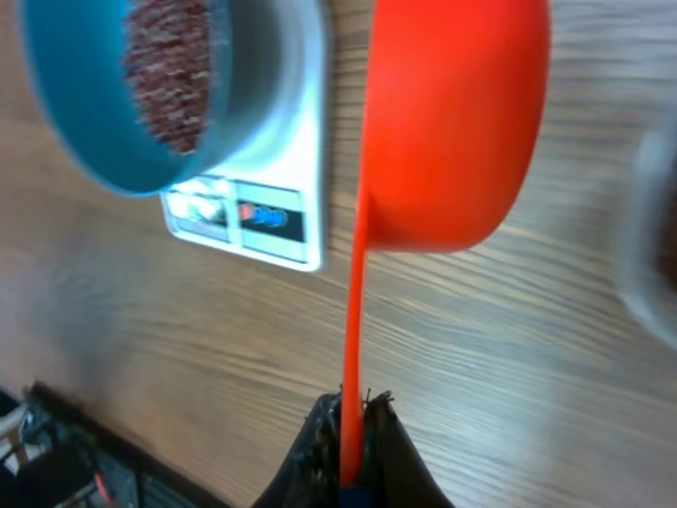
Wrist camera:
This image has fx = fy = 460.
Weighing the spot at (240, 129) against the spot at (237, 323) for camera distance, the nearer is the spot at (240, 129).
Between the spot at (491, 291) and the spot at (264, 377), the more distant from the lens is the spot at (264, 377).
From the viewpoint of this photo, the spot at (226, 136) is 25 cm away.
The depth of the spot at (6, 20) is 48 cm.
